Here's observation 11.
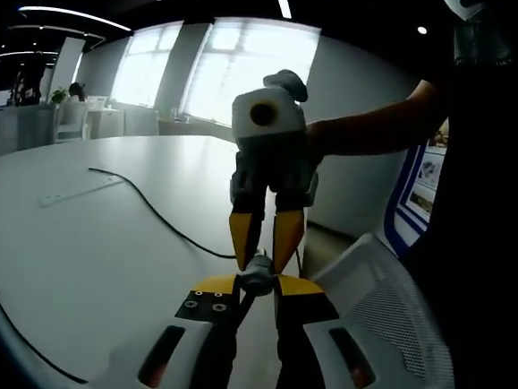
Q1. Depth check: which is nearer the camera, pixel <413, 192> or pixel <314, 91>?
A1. pixel <413, 192>

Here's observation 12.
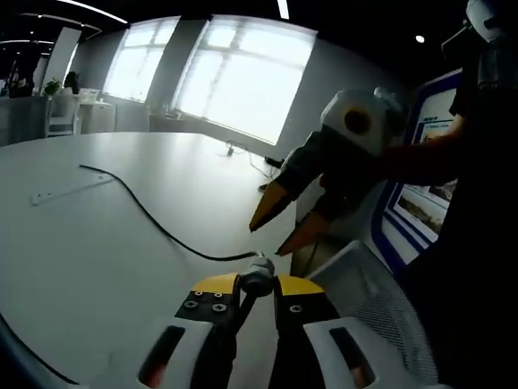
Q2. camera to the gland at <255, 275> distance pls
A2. 0.10 m

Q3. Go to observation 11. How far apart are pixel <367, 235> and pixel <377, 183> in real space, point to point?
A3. 2.24 m

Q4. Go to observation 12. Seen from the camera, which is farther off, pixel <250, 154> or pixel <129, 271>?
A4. pixel <250, 154>

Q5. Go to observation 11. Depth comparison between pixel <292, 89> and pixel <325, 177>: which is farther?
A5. pixel <325, 177>

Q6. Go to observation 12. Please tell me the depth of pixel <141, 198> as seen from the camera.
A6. 0.45 m

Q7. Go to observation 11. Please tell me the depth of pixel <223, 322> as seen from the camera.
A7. 0.06 m

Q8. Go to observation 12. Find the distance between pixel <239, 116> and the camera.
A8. 2.46 m

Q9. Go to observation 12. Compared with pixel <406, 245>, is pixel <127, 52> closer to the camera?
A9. no

